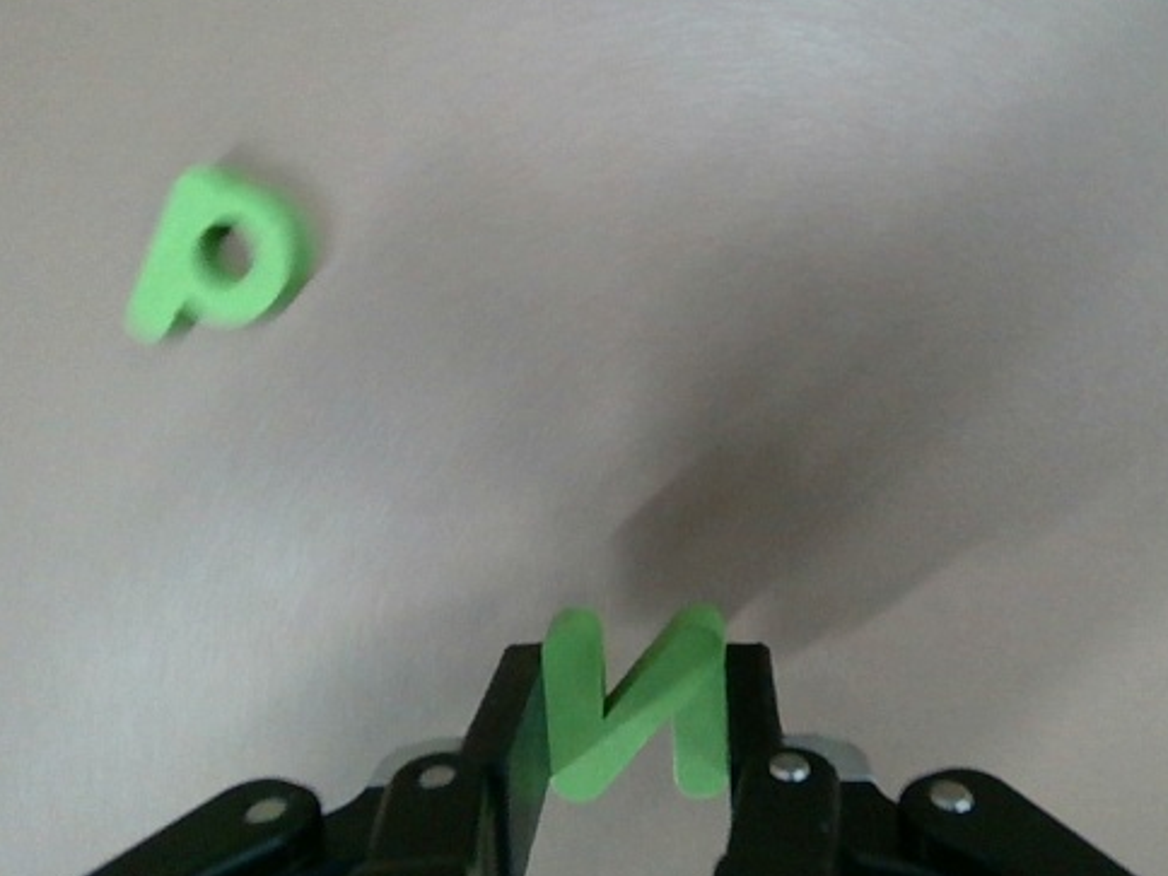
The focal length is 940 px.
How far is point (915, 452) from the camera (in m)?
0.161
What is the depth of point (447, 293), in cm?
16.1
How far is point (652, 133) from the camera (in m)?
0.153
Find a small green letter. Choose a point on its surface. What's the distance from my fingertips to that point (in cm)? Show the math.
Where the fingertips would meet: at (635, 694), depth ≈ 16.4 cm
Small green letter: at (187, 288), depth ≈ 15.7 cm
Forward = object depth - fingertip depth = 15.7 - 16.4 = -0.7 cm
Right of the fingertips ≈ -7.6 cm
Down from the fingertips ≈ -7.1 cm
Distance = √(forward² + right² + down²) = √((-0.7)² + (-7.6)² + (-7.1)²) = 10.4 cm
